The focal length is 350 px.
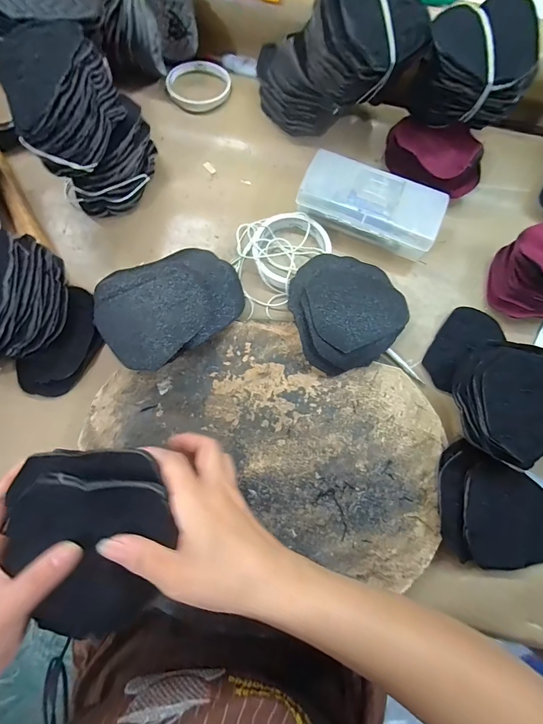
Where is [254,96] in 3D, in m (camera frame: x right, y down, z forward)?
(-0.023, -0.351, 0.456)

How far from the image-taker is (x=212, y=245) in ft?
1.35

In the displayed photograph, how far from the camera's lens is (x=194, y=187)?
435mm

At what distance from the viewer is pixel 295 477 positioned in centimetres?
33.5

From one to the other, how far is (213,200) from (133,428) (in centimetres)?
28.9

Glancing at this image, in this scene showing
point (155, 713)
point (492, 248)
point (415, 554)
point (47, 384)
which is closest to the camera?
point (155, 713)

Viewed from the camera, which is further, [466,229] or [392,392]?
[466,229]

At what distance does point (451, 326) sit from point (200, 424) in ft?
0.97

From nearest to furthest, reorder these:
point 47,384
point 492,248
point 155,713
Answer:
point 155,713 → point 47,384 → point 492,248

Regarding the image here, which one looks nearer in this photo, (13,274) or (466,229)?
(13,274)

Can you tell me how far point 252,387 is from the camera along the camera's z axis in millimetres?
358

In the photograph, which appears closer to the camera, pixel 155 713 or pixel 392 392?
pixel 155 713

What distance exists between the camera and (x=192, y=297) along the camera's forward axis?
342 mm

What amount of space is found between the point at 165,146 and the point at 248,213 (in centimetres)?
14.2

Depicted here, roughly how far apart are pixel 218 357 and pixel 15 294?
19.6 cm

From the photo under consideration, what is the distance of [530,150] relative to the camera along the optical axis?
428mm

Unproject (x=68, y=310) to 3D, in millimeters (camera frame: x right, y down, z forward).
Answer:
(-214, -55, 365)

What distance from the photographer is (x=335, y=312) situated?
0.35 metres

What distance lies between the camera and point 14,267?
32.1 centimetres

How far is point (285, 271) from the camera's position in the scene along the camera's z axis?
0.40 meters

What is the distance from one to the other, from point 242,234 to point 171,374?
186 mm

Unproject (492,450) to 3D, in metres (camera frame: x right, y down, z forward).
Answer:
(0.207, 0.083, 0.323)
